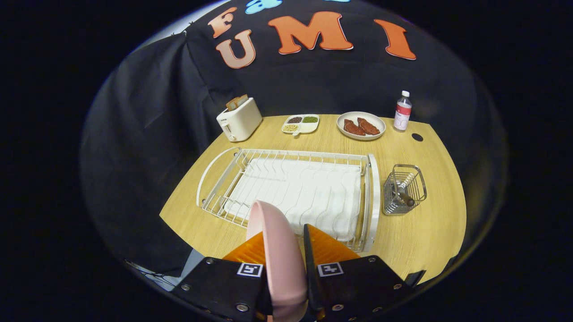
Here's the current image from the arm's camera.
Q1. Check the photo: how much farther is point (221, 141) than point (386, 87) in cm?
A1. 22.4 cm

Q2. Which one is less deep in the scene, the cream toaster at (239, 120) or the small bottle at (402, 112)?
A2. the small bottle

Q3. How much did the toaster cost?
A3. The photo doesn't show what the toaster cost, so I can't tell.

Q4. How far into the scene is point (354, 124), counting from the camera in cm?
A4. 54.4 cm

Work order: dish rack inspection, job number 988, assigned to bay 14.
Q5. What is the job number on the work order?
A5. Job number 988

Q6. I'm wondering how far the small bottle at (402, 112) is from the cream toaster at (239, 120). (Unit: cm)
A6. 63.3 cm

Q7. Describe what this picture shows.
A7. A gripper holds a pink dish over a wooden table with a white dish rack, a toaster, a plate of reddish-brown food, a divided dish, a bottle and a wire basket, in front of a black curtain with colourful letters.

